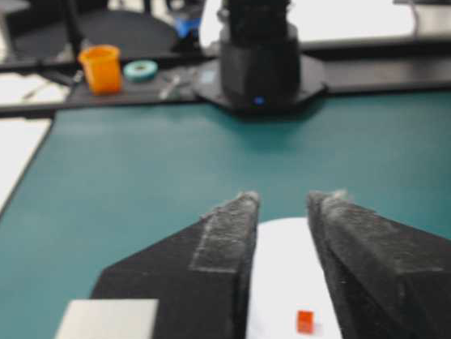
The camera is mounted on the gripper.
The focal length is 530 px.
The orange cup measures 5.5cm across.
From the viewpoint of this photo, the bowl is 46.8cm away.
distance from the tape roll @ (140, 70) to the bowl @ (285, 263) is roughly 51.1cm
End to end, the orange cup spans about 8.0cm.
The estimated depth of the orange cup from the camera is 79.0cm.
